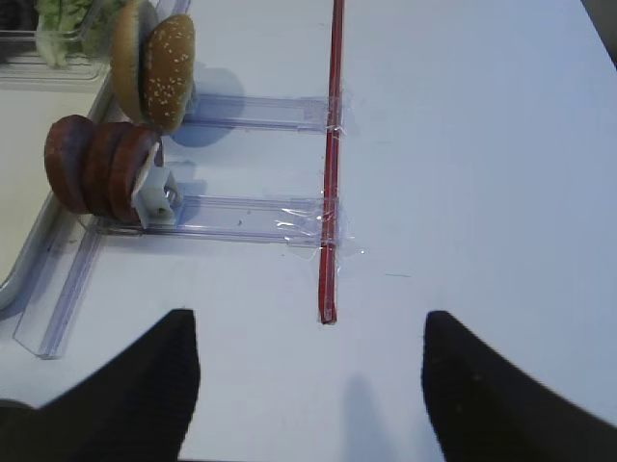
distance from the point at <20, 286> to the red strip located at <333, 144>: 25cm
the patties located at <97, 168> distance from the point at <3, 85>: 21cm
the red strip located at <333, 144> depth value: 39cm
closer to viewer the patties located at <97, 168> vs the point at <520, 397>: the point at <520, 397>
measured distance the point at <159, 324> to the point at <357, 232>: 24cm
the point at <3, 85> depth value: 42cm
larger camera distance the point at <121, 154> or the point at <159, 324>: the point at <121, 154>
